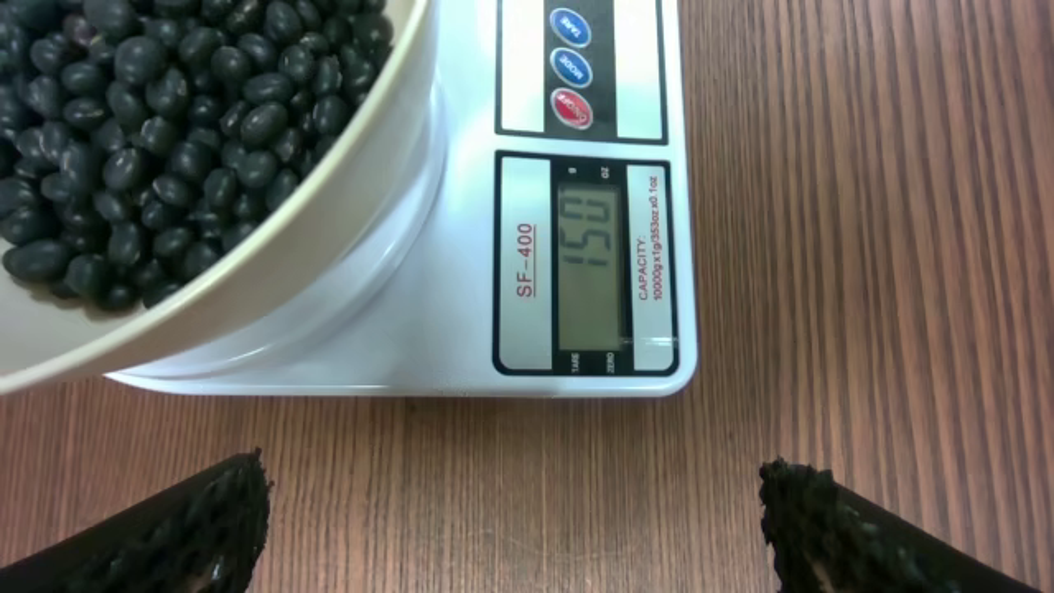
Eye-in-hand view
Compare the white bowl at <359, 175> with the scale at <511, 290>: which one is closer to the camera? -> the white bowl
